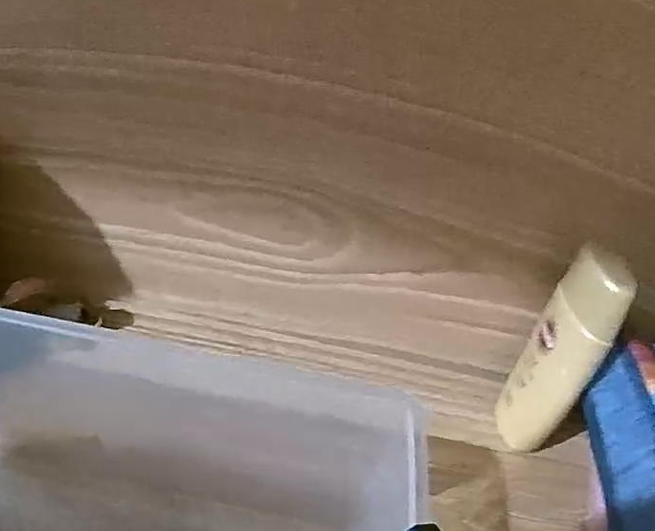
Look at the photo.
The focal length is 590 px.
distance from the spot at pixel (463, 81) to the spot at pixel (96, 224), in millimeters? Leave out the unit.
180
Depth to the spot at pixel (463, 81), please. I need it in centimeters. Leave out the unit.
23.1
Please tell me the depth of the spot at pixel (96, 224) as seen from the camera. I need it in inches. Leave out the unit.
10.7
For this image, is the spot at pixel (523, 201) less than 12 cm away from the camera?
No.
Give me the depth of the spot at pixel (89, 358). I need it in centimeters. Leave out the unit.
17.1
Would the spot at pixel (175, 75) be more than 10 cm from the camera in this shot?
Yes.
